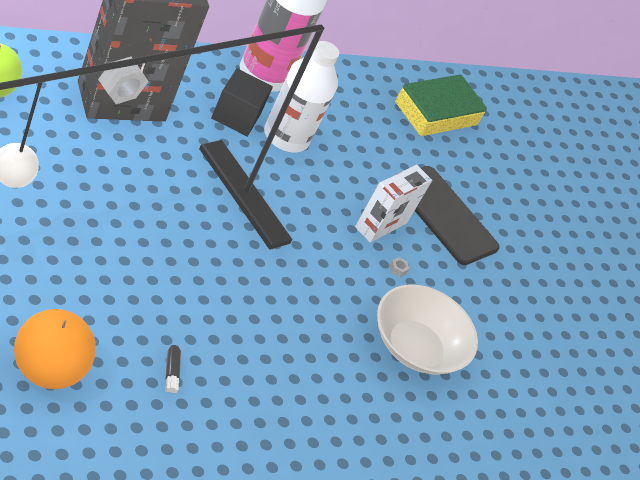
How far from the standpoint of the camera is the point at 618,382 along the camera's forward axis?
66.06 inches

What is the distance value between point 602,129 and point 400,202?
0.466 meters

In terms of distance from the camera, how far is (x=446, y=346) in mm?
1611

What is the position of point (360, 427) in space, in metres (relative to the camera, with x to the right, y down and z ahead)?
(0.042, 0.196, 1.502)

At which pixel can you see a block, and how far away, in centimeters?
(241,102), 169.8 centimeters

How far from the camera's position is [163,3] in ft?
5.080

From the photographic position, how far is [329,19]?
2.307 m

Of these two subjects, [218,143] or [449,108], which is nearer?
[218,143]

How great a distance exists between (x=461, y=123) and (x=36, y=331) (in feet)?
2.381

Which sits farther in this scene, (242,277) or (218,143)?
(218,143)

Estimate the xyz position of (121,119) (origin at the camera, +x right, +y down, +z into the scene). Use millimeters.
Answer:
(-232, -141, 1674)

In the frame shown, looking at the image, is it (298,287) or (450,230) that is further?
(450,230)

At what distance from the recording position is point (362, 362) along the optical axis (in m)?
1.561

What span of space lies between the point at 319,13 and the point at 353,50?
65.7 centimetres

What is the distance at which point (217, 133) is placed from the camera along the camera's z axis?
1717 millimetres

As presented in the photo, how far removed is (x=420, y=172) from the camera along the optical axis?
167.3cm

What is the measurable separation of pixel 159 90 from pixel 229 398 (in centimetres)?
39.4

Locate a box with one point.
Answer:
(393, 203)

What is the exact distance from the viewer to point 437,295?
1622mm
